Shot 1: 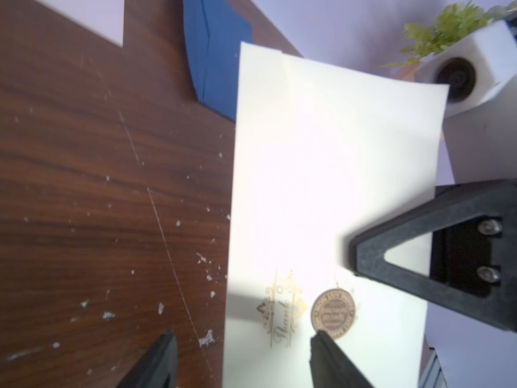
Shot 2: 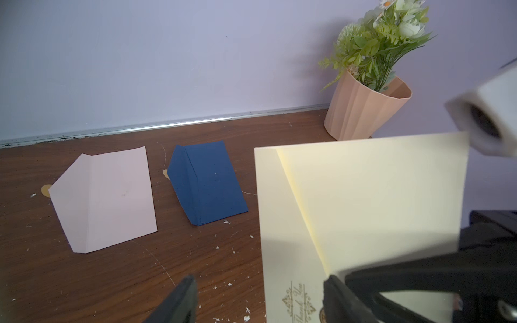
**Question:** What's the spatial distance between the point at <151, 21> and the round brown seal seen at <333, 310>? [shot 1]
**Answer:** As the crow flies, the point at <151, 21> to the round brown seal seen at <333, 310> is 11.1 inches.

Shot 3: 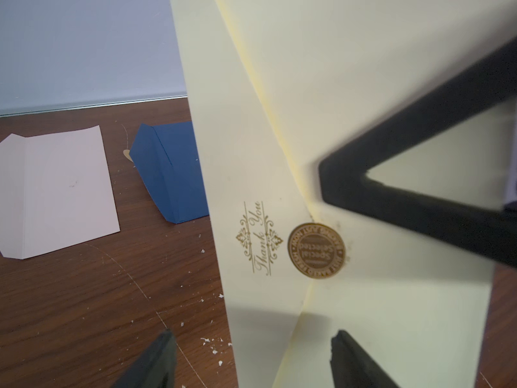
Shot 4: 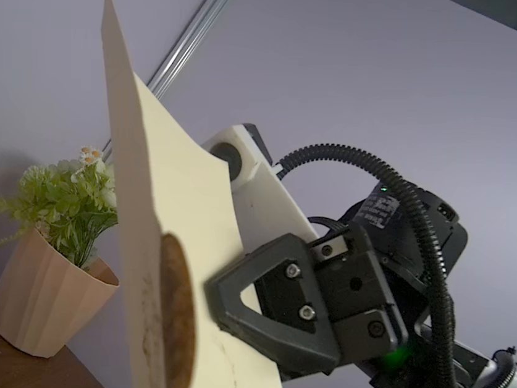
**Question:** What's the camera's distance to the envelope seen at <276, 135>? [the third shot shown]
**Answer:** By my estimate, the envelope seen at <276, 135> is 3.6 inches from the camera.

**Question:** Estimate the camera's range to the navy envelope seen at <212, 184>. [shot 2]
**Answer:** The photo places the navy envelope seen at <212, 184> at a depth of 16.9 inches.

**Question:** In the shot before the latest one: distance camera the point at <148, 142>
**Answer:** Relative to the camera, the point at <148, 142> sits at a depth of 15.2 inches.

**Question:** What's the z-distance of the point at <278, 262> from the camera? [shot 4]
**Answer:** From where the picture was taken, the point at <278, 262> is about 8.0 inches away.

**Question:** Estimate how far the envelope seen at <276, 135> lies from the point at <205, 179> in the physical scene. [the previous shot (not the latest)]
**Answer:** The distance of the point at <205, 179> from the envelope seen at <276, 135> is about 1.5 inches.

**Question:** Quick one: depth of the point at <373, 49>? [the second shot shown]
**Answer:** By my estimate, the point at <373, 49> is 16.3 inches from the camera.

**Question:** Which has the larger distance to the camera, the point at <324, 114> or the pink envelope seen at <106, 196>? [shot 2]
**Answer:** From the camera's viewpoint, the farther of the point at <324, 114> and the pink envelope seen at <106, 196> is the point at <324, 114>.

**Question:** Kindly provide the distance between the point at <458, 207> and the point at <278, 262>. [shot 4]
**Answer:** The real-world distance between the point at <458, 207> and the point at <278, 262> is approximately 25.6 inches.

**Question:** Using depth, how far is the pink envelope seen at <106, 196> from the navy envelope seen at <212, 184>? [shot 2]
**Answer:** The Euclidean distance from the pink envelope seen at <106, 196> to the navy envelope seen at <212, 184> measures 8.4 inches.

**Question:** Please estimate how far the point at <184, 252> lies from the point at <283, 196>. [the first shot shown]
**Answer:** The distance of the point at <184, 252> from the point at <283, 196> is about 4.2 inches.

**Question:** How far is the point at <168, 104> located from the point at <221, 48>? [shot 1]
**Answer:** Measured in 3D, the distance from the point at <168, 104> to the point at <221, 48> is 5.7 inches.

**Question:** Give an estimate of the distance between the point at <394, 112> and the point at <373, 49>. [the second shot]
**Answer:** The distance separating the point at <394, 112> and the point at <373, 49> is roughly 6.9 inches.

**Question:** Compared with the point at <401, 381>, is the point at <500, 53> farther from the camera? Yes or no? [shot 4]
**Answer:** yes

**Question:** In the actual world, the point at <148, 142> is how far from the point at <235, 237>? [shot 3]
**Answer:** The point at <148, 142> and the point at <235, 237> are 13.9 inches apart.

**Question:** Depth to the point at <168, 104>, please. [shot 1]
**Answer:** The camera is separated from the point at <168, 104> by 8.0 inches.

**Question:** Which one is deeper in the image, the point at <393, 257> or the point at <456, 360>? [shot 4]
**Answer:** Ranking the point at <456, 360> and the point at <393, 257> by depth, the farther comes out as the point at <456, 360>.

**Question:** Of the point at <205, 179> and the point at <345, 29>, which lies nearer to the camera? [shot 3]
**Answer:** Between the point at <205, 179> and the point at <345, 29>, the lens is nearest to the point at <345, 29>.

